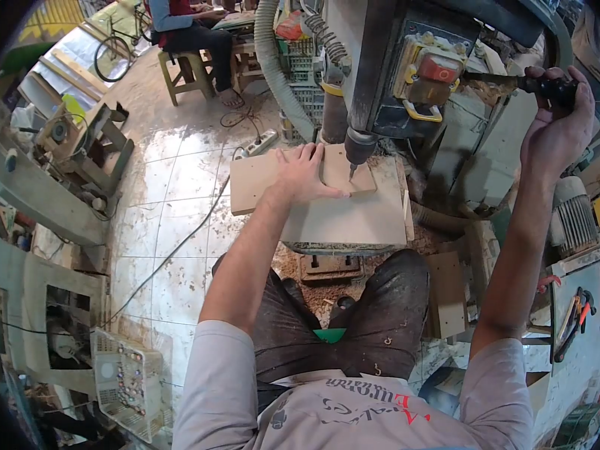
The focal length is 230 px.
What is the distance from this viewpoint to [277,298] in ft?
1.654

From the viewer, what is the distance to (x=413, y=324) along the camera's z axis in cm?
44.5

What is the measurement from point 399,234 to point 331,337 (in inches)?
11.98

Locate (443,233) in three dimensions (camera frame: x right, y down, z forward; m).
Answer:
(0.622, 0.033, 0.863)

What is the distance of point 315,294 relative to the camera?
0.867 meters

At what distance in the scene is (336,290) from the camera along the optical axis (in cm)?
87.0

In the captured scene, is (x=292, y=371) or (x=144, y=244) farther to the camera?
(x=144, y=244)

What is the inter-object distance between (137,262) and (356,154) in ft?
3.659

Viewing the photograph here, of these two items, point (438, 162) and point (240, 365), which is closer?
point (240, 365)

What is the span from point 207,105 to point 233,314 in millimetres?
1485

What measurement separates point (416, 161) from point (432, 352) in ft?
2.902

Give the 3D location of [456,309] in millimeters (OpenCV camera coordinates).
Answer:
(527, 286, 613)

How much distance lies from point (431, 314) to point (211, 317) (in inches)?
27.55

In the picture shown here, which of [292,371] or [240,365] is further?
[292,371]

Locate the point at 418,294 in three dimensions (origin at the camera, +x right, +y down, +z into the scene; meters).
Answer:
(0.281, 0.166, 0.483)

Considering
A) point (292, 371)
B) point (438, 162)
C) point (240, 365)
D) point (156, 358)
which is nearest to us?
point (240, 365)

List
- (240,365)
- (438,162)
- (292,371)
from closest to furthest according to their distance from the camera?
(240,365) → (292,371) → (438,162)

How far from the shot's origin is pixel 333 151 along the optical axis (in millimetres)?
476

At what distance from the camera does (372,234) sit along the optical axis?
1.406 feet

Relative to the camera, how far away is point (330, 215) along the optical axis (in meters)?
0.451

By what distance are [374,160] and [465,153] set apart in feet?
2.305

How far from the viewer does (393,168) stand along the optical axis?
48.2 cm

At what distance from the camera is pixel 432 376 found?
70.7 centimetres
